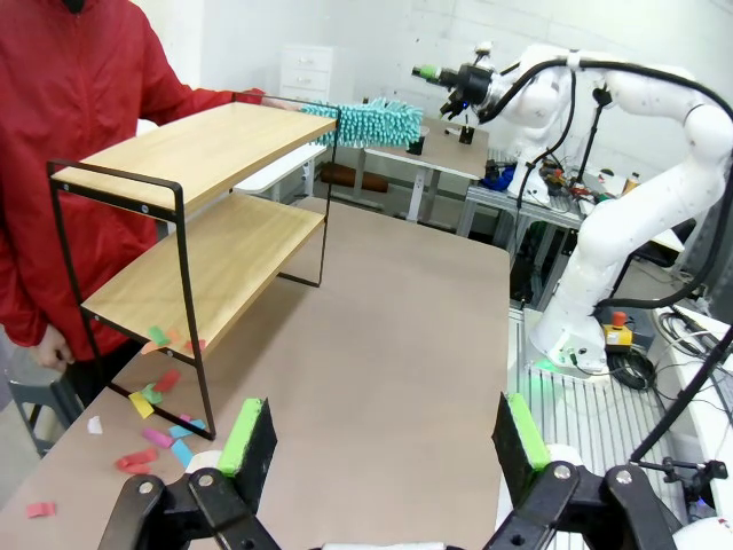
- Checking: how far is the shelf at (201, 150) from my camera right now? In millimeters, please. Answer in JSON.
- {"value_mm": 436}
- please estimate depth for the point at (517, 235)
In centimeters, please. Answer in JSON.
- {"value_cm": 208.0}
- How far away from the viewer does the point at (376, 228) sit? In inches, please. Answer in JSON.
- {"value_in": 42.7}
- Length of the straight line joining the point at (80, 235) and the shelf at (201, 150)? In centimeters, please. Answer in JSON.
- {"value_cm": 33.5}
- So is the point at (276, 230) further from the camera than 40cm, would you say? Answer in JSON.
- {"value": true}
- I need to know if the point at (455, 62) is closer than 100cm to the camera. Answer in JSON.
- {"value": false}
